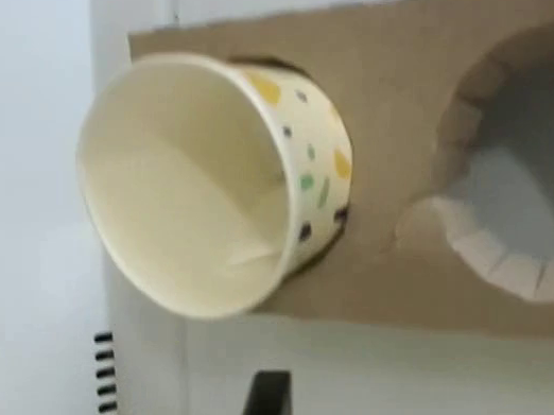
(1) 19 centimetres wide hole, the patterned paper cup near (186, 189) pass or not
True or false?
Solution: True
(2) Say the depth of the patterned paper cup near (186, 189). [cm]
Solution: Depth: 28.9 centimetres.
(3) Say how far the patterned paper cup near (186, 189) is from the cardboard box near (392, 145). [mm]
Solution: Best guess: 82 millimetres.
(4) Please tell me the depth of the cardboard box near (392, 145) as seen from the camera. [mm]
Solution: I'd say 256 millimetres.
